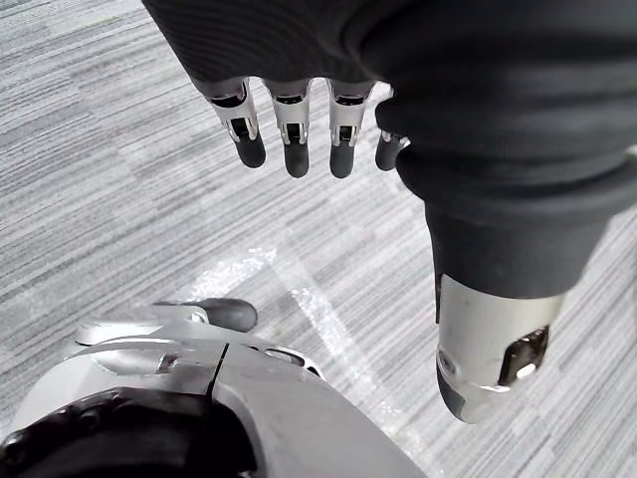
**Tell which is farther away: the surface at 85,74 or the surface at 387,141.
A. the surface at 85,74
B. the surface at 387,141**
A

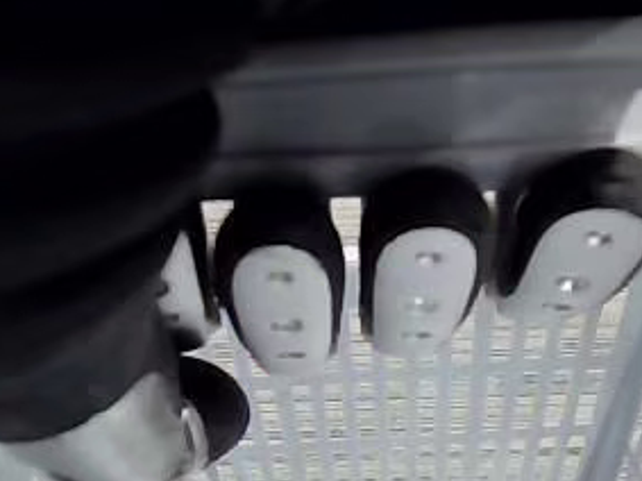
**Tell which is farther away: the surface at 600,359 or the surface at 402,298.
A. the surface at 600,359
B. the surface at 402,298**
A

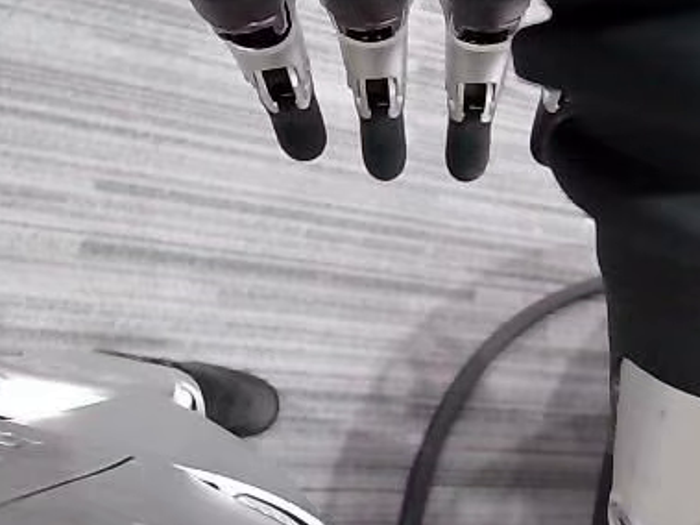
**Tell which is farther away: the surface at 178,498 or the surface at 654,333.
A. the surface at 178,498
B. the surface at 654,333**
A

